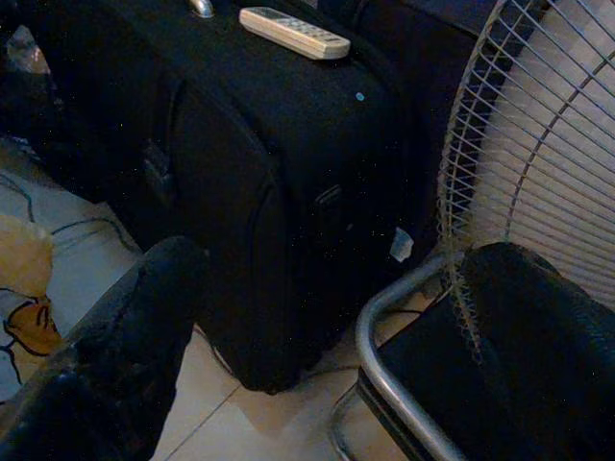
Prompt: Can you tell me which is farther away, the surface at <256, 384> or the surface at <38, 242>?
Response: surface at <256, 384>

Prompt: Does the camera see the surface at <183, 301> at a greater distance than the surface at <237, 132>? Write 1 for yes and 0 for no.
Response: 0

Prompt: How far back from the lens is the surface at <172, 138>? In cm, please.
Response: 39.7

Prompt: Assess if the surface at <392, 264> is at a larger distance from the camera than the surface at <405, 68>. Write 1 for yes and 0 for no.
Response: 1

